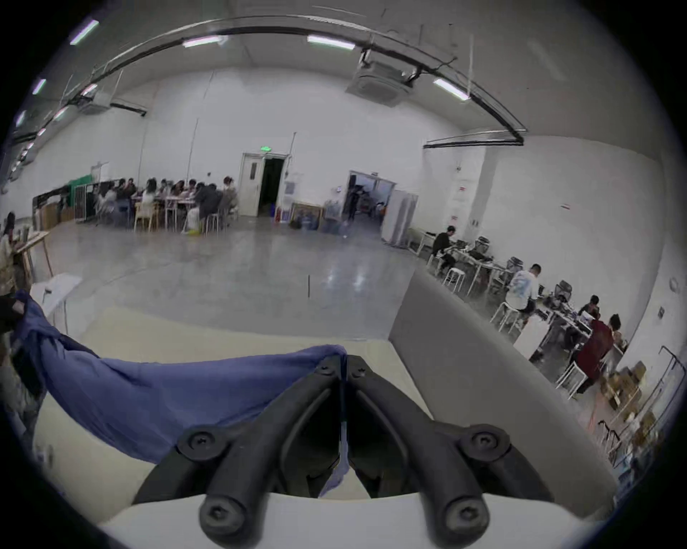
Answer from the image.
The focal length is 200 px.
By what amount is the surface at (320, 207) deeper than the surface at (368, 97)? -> about 10.7 feet
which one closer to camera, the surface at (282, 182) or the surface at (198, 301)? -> the surface at (198, 301)
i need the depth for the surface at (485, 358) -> about 1.9 feet
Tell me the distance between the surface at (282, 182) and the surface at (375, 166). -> about 10.4 feet
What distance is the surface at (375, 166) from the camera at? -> about 20.8 feet
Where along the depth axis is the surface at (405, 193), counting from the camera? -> about 19.4 feet
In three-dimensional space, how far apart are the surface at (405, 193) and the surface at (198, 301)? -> about 20.1 feet
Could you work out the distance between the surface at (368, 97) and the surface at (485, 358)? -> about 14.0 feet
